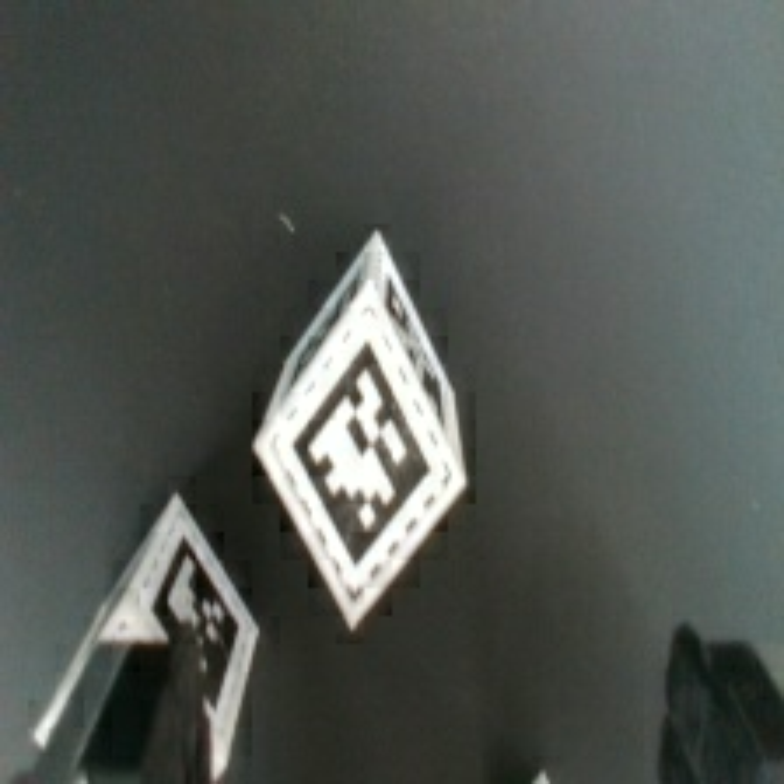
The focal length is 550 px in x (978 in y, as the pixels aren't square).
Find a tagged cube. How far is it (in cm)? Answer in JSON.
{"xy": [358, 439], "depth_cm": 11.1}
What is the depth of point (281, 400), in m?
0.118
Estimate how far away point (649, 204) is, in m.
0.131
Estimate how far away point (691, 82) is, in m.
0.126
